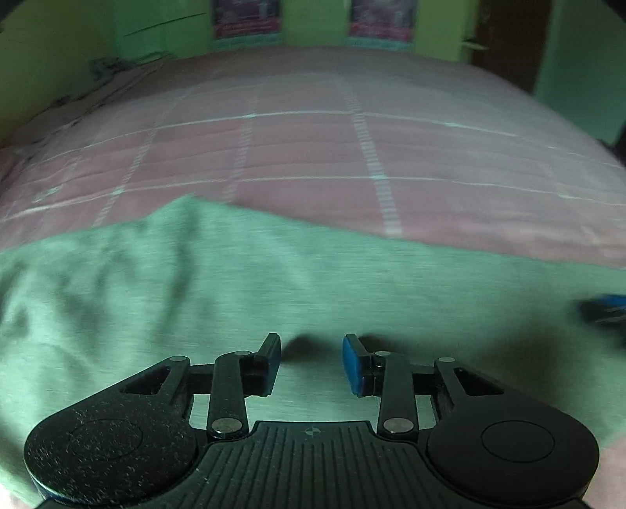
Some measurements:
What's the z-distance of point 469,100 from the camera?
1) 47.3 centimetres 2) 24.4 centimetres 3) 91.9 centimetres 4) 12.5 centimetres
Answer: 1)
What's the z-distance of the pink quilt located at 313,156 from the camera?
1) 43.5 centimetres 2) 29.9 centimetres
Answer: 2)
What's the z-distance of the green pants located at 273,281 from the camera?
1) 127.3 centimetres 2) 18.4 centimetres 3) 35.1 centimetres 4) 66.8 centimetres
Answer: 2)
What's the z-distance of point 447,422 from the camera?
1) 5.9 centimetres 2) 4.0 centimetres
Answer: 1)
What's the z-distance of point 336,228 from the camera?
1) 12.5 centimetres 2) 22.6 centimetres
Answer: 2)
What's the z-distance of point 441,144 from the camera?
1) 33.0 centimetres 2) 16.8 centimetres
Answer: 1)
